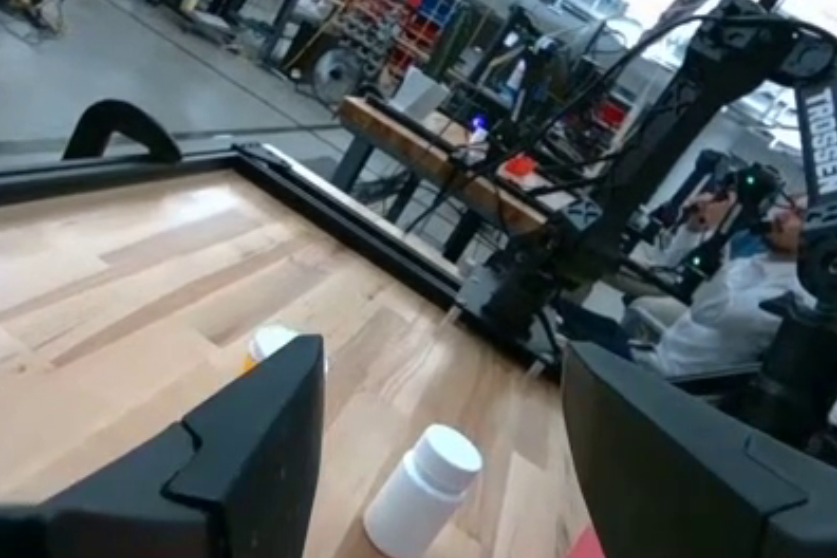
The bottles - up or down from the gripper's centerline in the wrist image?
down

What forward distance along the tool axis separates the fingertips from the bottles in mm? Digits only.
204

